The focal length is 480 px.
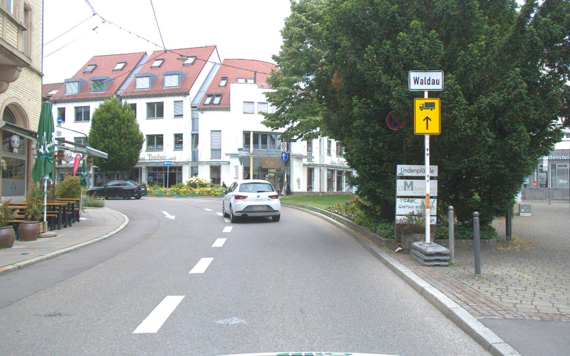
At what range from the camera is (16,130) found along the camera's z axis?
627 inches

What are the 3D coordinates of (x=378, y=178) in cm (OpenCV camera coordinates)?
(203, 7, 1090)

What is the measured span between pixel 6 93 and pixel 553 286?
1325 cm

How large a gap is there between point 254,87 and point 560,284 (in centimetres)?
4362

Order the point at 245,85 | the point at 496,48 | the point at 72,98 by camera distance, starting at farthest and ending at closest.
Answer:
1. the point at 72,98
2. the point at 245,85
3. the point at 496,48

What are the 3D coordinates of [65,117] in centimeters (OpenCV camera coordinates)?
(-2563, -631, 5469)

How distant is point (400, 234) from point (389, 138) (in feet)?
6.46

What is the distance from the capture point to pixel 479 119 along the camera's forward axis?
8542 mm

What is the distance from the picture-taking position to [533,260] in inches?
326

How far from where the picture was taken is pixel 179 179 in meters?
49.2

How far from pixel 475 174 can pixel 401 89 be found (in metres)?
2.88

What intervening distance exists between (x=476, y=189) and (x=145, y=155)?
1747 inches

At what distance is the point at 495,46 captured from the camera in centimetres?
872

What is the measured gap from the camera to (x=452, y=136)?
28.3 feet

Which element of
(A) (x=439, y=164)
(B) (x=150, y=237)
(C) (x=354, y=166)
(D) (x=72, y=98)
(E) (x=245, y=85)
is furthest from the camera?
(D) (x=72, y=98)

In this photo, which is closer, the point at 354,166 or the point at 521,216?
the point at 354,166

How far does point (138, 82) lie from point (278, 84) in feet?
99.4

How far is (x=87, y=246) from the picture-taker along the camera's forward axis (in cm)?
1146

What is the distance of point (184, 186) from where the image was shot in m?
40.0

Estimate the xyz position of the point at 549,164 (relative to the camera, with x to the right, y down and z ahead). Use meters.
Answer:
(21.50, -0.86, 39.65)

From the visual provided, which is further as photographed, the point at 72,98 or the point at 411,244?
the point at 72,98

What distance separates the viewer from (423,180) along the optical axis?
11081mm

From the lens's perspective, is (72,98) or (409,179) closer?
(409,179)
